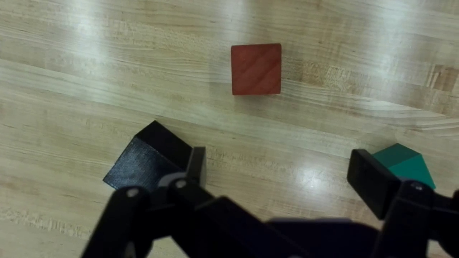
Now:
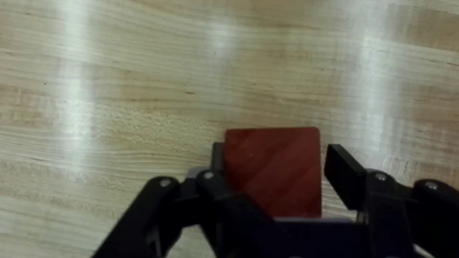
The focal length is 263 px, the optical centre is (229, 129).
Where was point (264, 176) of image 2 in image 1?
[253, 70]
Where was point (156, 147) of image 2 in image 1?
[192, 56]
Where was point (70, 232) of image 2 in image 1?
[143, 105]
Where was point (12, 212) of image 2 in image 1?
[109, 92]
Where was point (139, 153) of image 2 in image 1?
[182, 60]
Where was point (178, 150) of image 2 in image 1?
[205, 59]
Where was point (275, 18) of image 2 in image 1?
out of view
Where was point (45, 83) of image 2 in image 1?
[123, 13]
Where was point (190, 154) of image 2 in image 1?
[212, 62]
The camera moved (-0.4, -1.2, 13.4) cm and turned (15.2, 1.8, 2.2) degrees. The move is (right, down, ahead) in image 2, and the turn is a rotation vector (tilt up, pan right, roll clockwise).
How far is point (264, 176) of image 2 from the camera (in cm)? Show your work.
Same point in image 1: (253, 70)
Lens distortion: small
With the camera's turn undone = (253, 70) rotated by (-15.2, -1.8, -2.2) degrees = (243, 140)
Disparity in y = 140 − 176 = -36 px
Pixels from centre = 140 − 129 = 11 px
Depth = (focal length × move down − pixels from centre × move ahead) / disparity = (263 × (-1.2) − 11 × 13.4) / (-36) = (-315.6 − 147.4) / (-36) = -463 / (-36) = 12.9 cm
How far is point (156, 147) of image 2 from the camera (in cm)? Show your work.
Same point in image 1: (192, 56)
Lens distortion: small
With the camera's turn undone = (192, 56) rotated by (-15.2, -1.8, -2.2) degrees = (184, 129)
Disparity in x = 184 − 156 = 28 px
Pixels from centre = 184 − 229 = -45 px
Depth = (focal length × move right − pixels from centre × move ahead) / disparity = (263 × (-0.4) − (-45) × 13.4) / 28 = (-105.2 − (-603)) / 28 = 497.8 / 28 = 17.8 cm
